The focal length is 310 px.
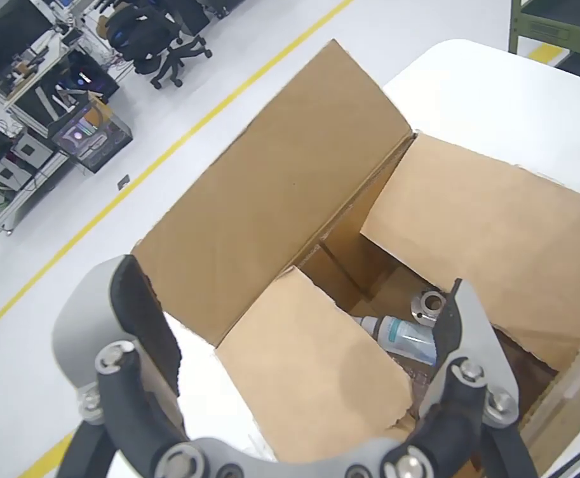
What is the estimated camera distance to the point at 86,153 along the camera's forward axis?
251.0cm

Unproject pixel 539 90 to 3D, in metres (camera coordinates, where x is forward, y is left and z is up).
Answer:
(0.460, -0.389, 0.233)

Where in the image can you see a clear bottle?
(406, 338)

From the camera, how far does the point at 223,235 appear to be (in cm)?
28.3

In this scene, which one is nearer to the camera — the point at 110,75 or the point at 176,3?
the point at 176,3

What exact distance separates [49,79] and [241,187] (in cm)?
325.9

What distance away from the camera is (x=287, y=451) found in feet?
0.716

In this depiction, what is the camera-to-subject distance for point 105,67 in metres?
3.695

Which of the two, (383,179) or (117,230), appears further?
(117,230)

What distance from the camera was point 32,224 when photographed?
271.4 centimetres

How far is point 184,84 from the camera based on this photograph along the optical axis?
266.1 cm

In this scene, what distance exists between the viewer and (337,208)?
30.6 cm

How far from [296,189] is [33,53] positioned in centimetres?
363.4

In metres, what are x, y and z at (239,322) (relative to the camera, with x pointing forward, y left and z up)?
(0.297, 0.050, -0.083)

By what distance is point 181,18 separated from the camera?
9.782 ft

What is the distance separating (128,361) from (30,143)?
3.511 meters

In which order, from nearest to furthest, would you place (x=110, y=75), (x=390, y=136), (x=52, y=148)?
(x=390, y=136)
(x=52, y=148)
(x=110, y=75)

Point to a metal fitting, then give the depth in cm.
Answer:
[427, 306], 35.5 cm

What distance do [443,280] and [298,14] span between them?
8.980 ft
